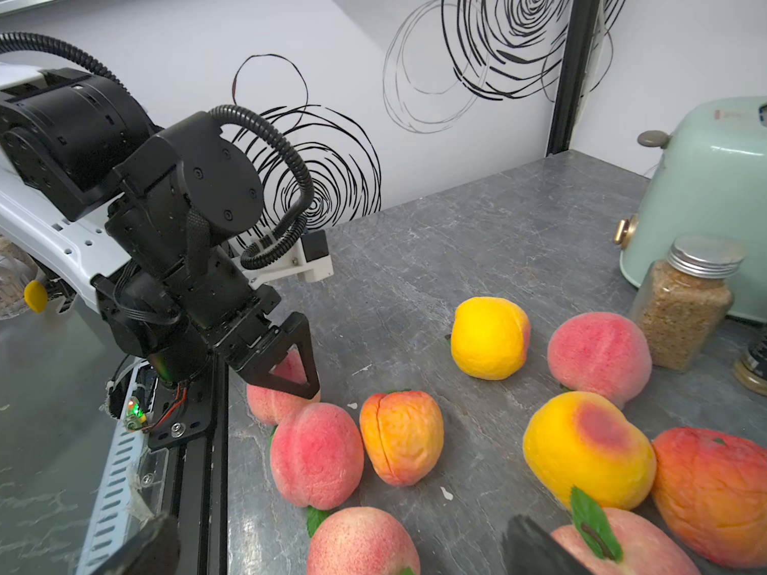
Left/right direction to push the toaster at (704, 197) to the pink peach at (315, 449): left.
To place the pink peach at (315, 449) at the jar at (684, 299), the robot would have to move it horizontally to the right in the image.
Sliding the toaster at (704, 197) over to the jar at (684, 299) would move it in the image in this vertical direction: down.
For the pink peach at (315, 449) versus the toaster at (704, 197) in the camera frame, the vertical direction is down.
